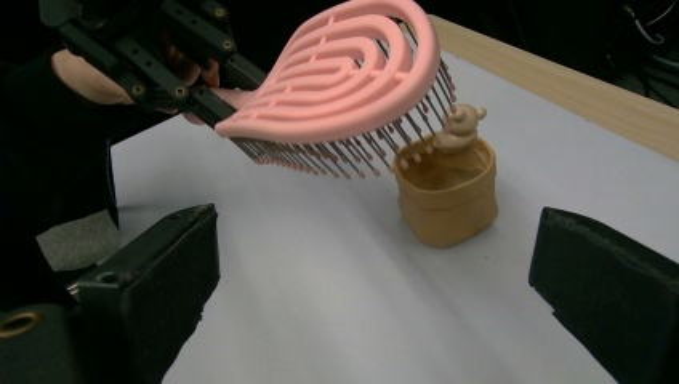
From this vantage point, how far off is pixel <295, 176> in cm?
40.8

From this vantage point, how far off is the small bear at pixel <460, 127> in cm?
26.6

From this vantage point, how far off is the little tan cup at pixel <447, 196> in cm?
25.1

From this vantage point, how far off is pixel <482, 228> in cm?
29.7

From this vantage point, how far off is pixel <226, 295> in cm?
32.5

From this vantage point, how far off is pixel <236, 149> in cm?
47.0

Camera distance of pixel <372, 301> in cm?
28.8

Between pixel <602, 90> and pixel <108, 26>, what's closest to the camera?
pixel <108, 26>

